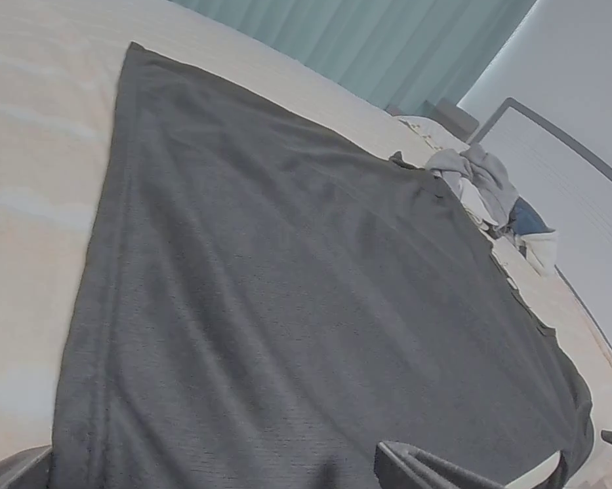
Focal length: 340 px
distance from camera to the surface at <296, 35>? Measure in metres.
Approximately 1.528 metres.

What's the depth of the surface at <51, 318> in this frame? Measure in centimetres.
Approximately 8.6 centimetres.

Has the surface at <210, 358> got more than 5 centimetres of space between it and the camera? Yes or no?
Yes.

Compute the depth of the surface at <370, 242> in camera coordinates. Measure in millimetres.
Approximately 253 millimetres.

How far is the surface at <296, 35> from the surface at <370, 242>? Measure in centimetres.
Approximately 161.7 centimetres.

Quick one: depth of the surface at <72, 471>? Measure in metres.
Approximately 0.065 metres.

